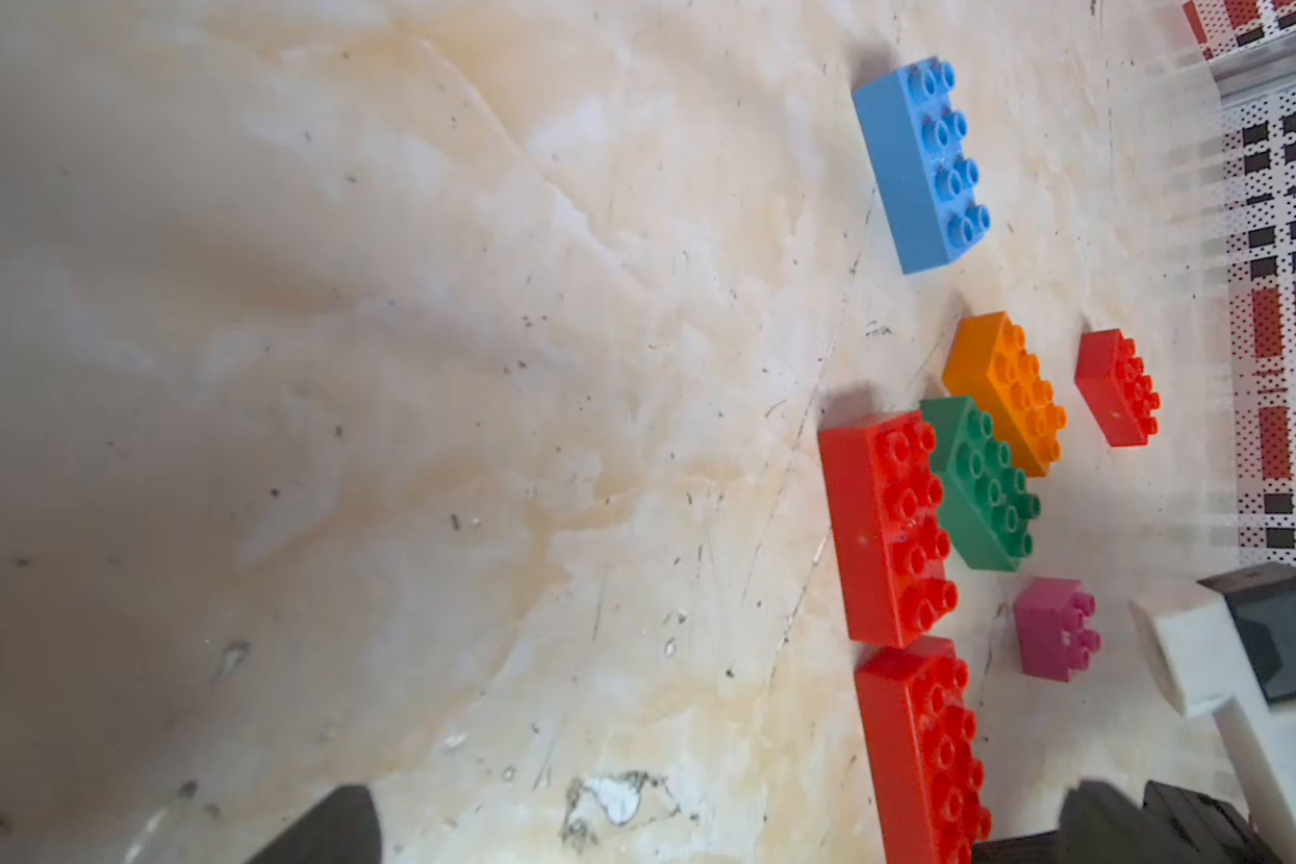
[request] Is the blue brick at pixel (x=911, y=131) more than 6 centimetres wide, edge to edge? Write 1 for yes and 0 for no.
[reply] 0
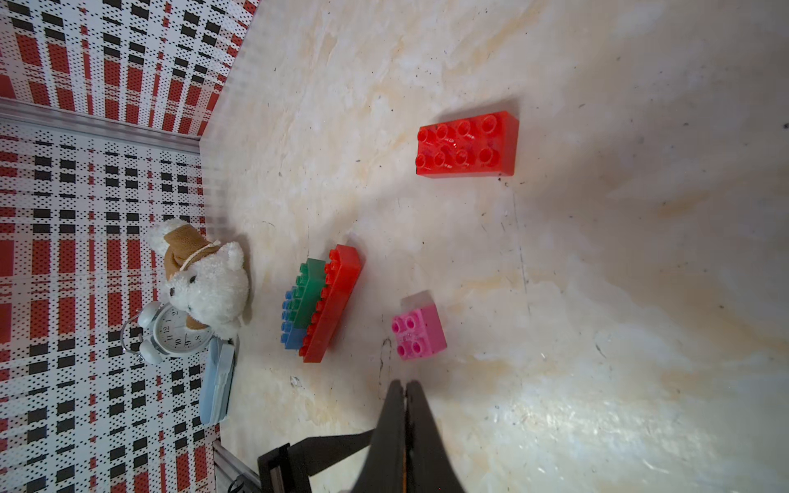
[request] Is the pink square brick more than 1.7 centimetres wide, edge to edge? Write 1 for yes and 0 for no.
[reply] 1
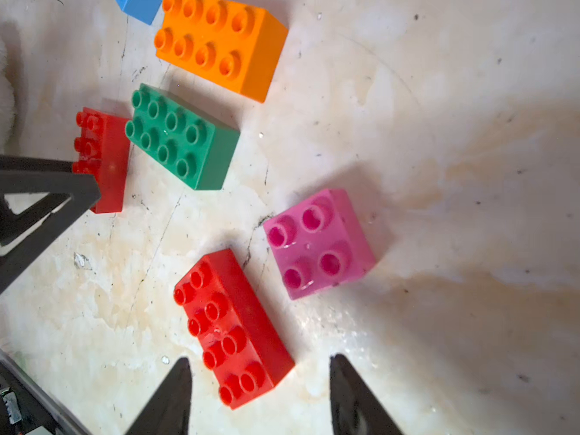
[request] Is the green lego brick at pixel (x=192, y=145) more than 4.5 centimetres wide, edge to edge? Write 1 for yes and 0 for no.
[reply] 0
